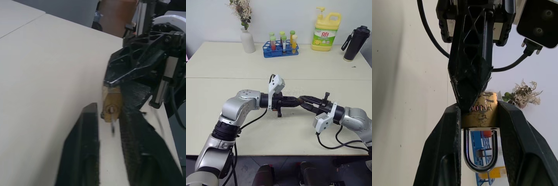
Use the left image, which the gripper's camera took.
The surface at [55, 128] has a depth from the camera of 21 centimetres.
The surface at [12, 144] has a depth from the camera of 18 centimetres.
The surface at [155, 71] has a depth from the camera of 13 centimetres.
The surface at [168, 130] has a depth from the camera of 27 centimetres.
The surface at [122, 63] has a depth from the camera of 11 centimetres.
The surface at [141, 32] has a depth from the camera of 13 centimetres.
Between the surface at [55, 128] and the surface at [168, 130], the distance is 20 centimetres.
